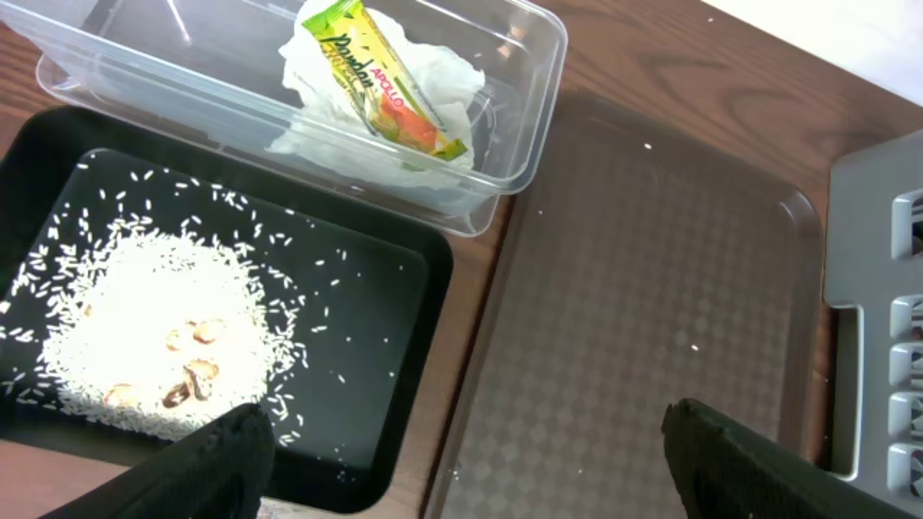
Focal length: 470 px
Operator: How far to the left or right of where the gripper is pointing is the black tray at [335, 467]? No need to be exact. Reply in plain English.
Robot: The left/right displacement of the black tray at [335, 467] relative to the tool tip is 9cm to the left.
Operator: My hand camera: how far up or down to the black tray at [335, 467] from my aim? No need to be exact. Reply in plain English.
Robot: In the wrist view, the vertical jog that puts the tool tip in line with the black tray at [335, 467] is 19cm down.
